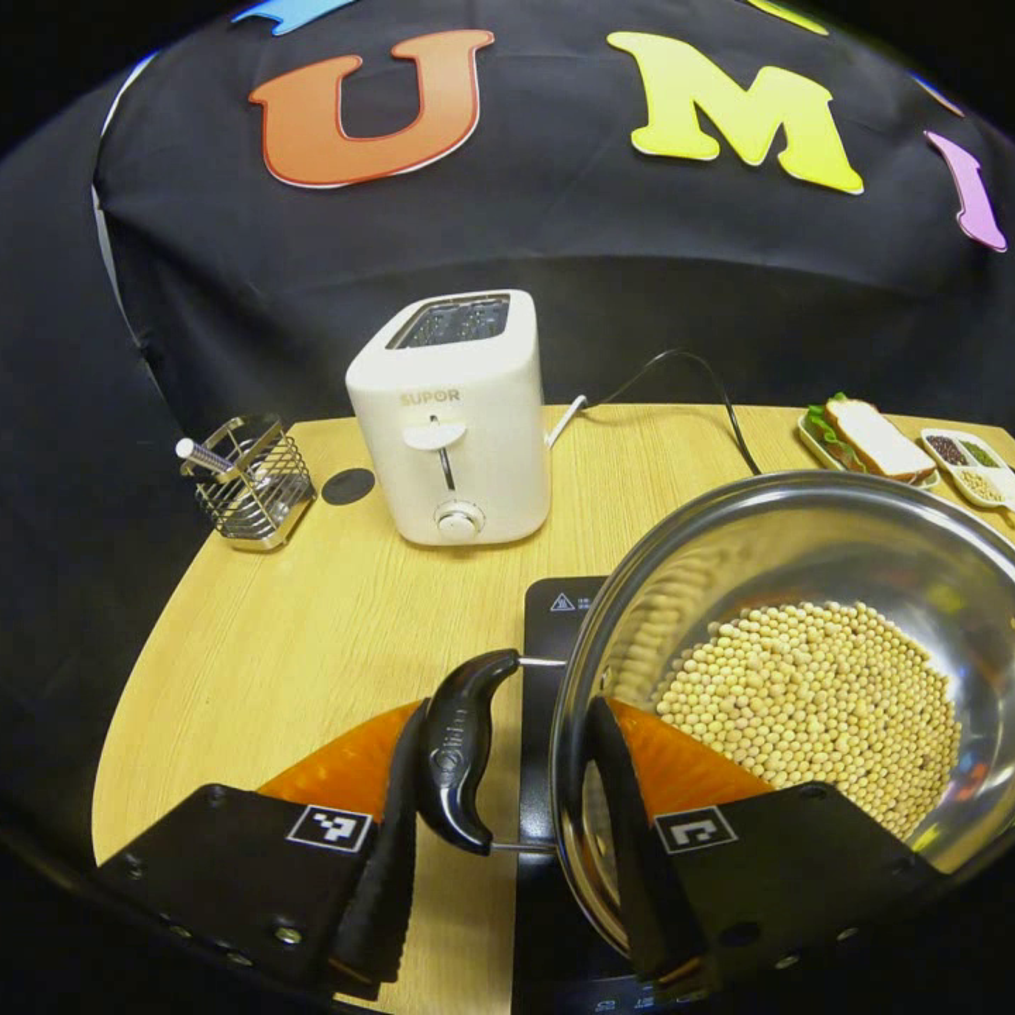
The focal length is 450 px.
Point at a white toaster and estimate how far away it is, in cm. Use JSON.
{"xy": [447, 382], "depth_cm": 22.9}
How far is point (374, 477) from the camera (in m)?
0.403
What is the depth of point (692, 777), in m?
0.086
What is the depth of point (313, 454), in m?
0.449
